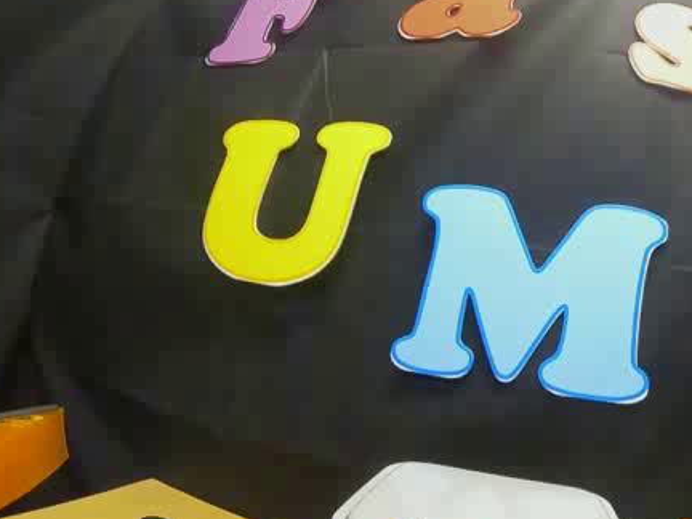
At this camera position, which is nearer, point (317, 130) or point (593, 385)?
point (593, 385)

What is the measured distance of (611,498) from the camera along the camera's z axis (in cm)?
54.5

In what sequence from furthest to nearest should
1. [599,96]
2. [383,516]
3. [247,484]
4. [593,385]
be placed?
[247,484]
[599,96]
[593,385]
[383,516]

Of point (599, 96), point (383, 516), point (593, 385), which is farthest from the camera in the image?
point (599, 96)

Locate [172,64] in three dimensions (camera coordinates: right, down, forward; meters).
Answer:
(-0.398, -0.444, 0.952)

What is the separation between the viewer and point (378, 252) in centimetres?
72.8

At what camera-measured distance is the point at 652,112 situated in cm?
61.7

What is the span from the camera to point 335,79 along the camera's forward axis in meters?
0.841

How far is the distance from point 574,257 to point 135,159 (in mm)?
802

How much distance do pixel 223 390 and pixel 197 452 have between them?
151 mm

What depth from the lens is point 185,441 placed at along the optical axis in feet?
2.728

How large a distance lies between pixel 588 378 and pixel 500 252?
0.715 ft

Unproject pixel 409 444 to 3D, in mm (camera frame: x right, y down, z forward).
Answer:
(75, 289, 669)

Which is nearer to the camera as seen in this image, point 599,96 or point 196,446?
point 599,96

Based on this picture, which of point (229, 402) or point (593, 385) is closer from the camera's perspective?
point (593, 385)

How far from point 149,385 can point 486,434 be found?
60.1 cm

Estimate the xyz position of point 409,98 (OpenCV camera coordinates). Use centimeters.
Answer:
(8.2, -28.6, 77.4)

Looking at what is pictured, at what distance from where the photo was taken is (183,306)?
0.849 metres

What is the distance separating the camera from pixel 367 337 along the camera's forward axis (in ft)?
2.340

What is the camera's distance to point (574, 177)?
2.094 feet

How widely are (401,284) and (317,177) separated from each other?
0.782 feet

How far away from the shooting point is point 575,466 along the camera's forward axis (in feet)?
1.869

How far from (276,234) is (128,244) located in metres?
0.318
